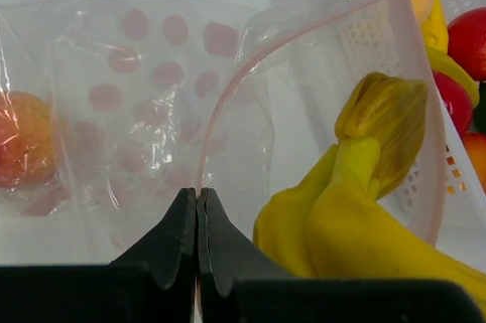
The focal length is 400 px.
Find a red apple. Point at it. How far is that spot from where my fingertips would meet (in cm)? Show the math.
Where the fingertips would meet: pixel (197, 199), depth ≈ 14.9 cm
Red apple: pixel (482, 31), depth ≈ 41.8 cm
Forward = object depth - fingertip depth = 41.8 - 14.9 = 26.9 cm
Right of the fingertips ≈ 30.8 cm
Down from the fingertips ≈ -14.5 cm
Total distance = √(forward² + right² + down²) = √(26.9² + 30.8² + (-14.5)²) = 43.4 cm
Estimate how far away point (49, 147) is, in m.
0.282
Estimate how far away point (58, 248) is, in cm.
27.6
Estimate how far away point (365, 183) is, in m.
0.130
